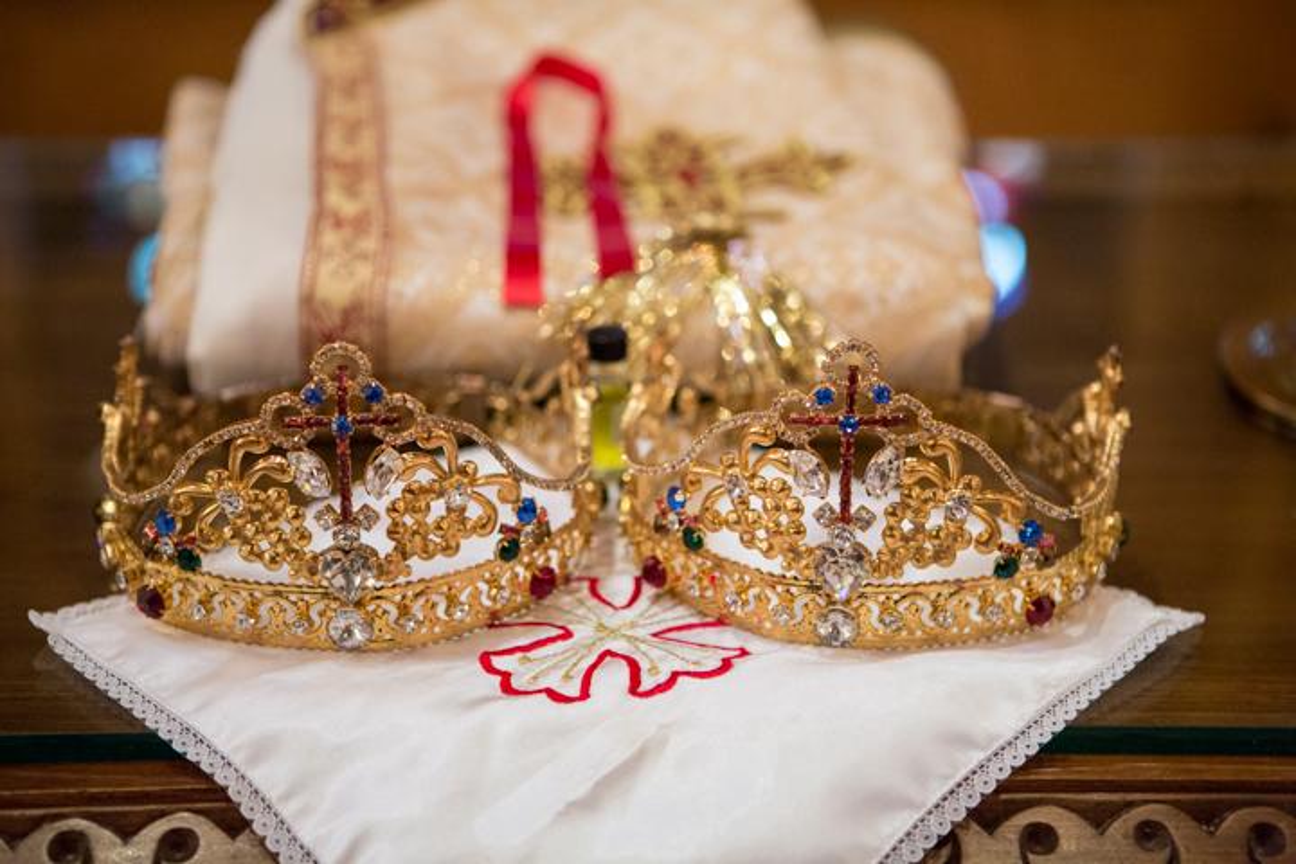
the red enamel cross on crown located at (342, 441) how wide
Answer in centimetres. Reply in plain English.
3.9 cm

Actual length of the gold crown located at (888, 517), please. Answer in centimetres. Reply in plain English.
Probably 17.6 cm.

The red enamel cross on crown located at (342, 441) length (centimetres)? Reply in plain English.
Approximately 5.8 cm.

how long is the ornate crown band located at (373, 537) actually, not in the image
Answer in centimetres. Reply in plain English.
Looks like 17.7 cm.

Which one is less deep in the scene, the red ribbon or the red enamel cross on crown located at (342, 441)? Reply in plain English.
The red enamel cross on crown, it seems.

